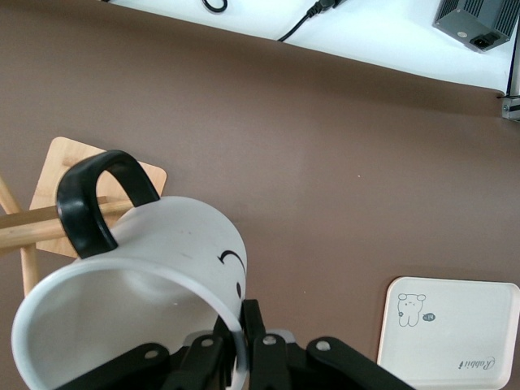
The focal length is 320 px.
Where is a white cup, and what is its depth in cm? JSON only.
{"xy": [159, 288], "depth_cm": 21.0}
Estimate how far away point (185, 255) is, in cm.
12.4
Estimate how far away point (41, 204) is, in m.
0.43
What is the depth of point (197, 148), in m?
0.48
